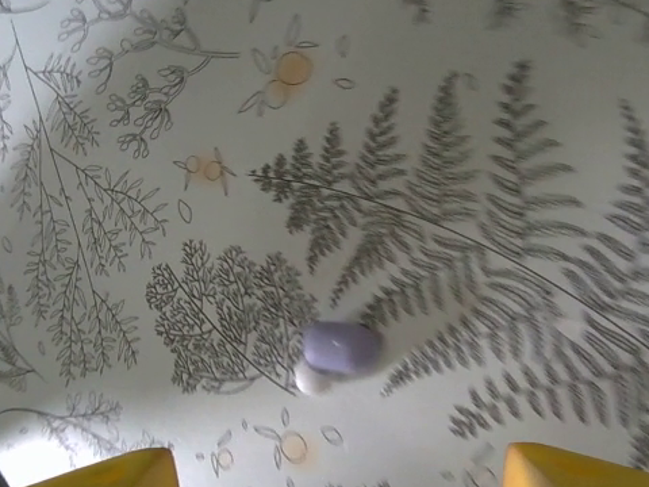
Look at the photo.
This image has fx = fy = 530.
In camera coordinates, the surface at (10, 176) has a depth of 22 cm.
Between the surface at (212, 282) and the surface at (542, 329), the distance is 11 cm.
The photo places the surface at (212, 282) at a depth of 18 cm.
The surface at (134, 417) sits 19 cm from the camera.
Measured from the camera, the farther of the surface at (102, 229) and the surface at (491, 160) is the surface at (102, 229).
